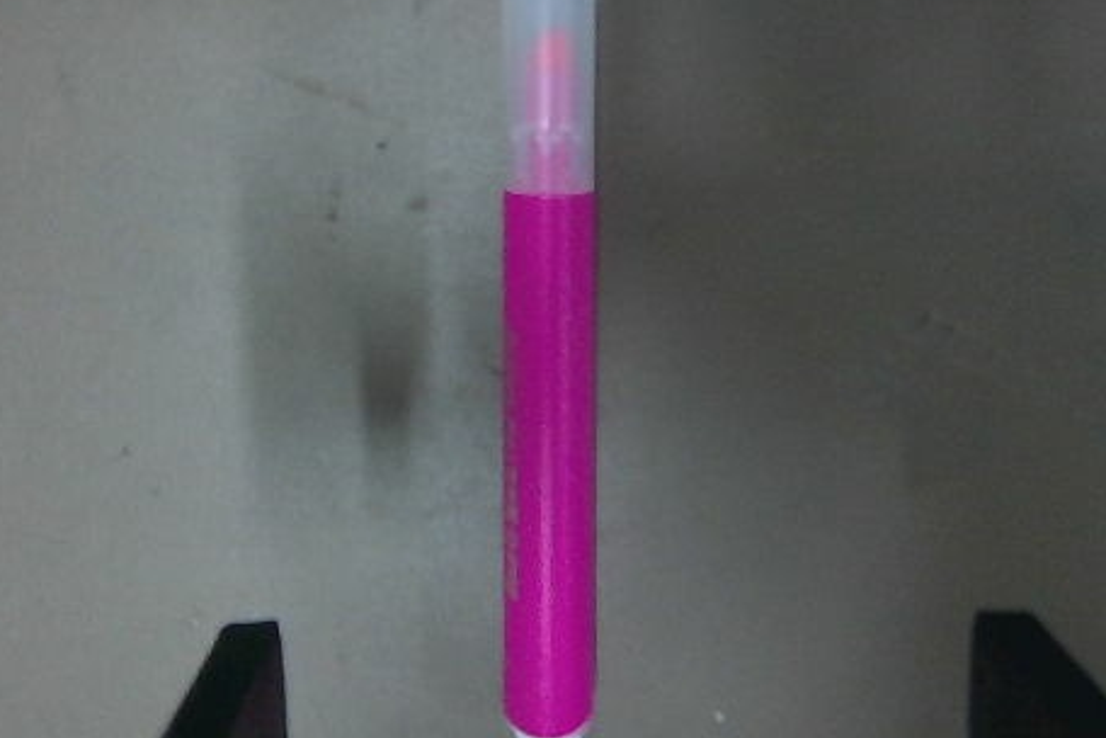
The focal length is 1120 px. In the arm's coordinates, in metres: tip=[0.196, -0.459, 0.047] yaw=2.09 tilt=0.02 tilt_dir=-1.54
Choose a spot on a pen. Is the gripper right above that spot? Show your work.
Pen: at (551, 428)
Spot straight below the gripper: (609, 540)
Gap right in the picture: about -0.009 m
Gap up in the picture: about 0.025 m
Picture right, in the arm's axes = (cos(yaw), sin(yaw)) = (cos(2.09), sin(2.09)) = (-0.496, 0.868)
Picture up, in the arm's axes = (-sin(yaw), cos(yaw)) = (-0.868, -0.496)
Move = gap right * picture right + gap up * picture up = -0.009 * (-0.496, 0.868) + 0.025 * (-0.868, -0.496) = (-0.017, -0.020) m
Goal = tip + move = (0.196, -0.459) + (-0.017, -0.020) = (0.179, -0.479) m
Length of the move = sqrt((-0.017)^2 + (-0.020)^2) = 0.026 m
Lined up (within 0.02 m)? 0.026 >= 0.02, so no
